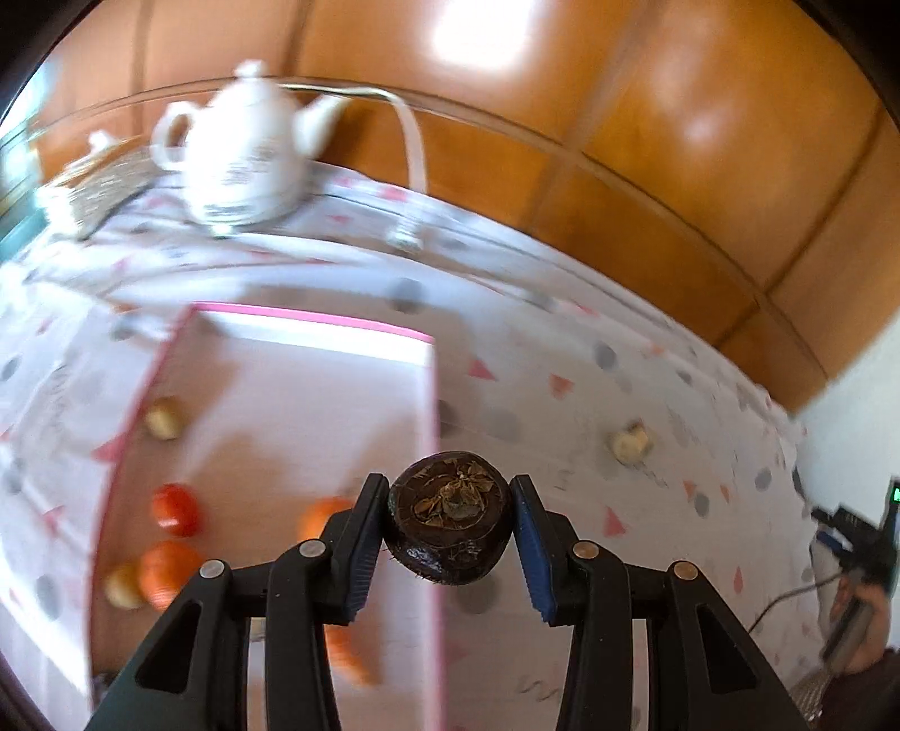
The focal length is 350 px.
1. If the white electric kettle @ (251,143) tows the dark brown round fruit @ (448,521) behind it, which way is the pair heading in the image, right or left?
left
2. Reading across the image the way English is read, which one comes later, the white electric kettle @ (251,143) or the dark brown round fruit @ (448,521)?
the dark brown round fruit
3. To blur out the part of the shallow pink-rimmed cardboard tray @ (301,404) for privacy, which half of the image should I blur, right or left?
left
